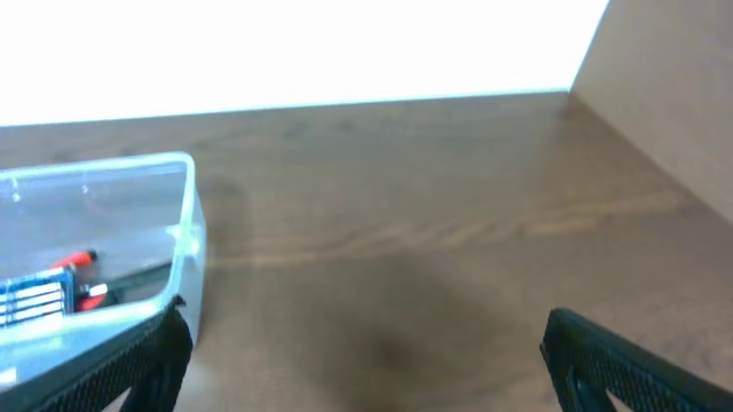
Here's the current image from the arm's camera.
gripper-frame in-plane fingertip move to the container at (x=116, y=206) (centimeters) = left: 27, down: 10
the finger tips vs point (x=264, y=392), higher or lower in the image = higher
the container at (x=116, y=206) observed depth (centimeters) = 41
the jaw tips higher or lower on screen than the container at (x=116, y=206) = lower
